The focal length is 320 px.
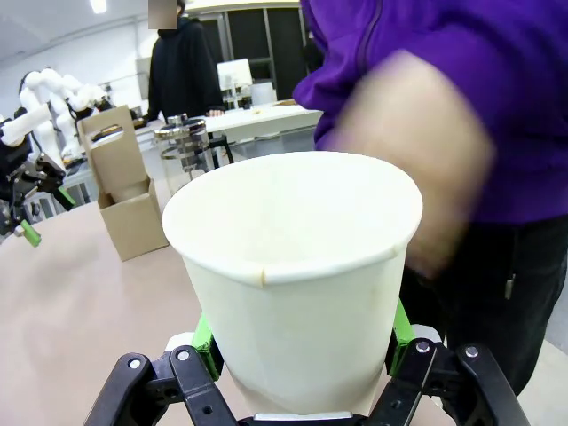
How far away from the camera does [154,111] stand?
1981 millimetres

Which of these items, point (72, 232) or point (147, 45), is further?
point (147, 45)

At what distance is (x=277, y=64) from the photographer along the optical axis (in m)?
6.225

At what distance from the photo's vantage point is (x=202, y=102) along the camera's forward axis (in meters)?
1.824

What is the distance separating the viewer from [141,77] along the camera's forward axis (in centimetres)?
536.3

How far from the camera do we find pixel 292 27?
6056 millimetres

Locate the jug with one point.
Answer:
[182, 146]

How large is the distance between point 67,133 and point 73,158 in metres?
0.352

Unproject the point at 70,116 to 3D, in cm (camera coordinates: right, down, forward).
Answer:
(-181.9, -88.7, 223.0)

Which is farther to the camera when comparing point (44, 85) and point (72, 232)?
point (44, 85)

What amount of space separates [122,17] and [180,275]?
20.926ft

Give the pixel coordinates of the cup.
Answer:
[293,257]

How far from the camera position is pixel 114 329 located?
324mm

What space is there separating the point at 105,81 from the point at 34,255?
6009mm

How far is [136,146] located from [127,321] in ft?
0.944

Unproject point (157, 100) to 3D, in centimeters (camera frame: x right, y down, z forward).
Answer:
(-82.8, -78.5, 190.4)

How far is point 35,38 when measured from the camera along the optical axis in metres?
3.682

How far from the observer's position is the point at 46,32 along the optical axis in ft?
12.232

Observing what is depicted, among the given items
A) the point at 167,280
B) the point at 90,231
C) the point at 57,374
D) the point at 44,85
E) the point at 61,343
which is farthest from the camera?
the point at 44,85
